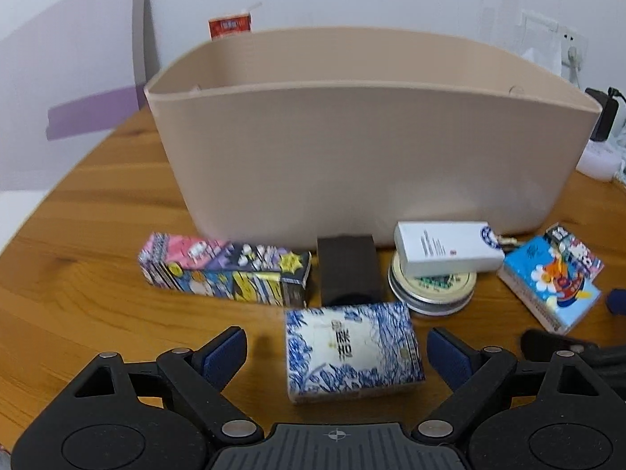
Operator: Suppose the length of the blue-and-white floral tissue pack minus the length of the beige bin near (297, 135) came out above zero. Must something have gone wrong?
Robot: Yes
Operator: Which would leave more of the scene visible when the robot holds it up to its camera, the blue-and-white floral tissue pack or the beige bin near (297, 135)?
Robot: The blue-and-white floral tissue pack
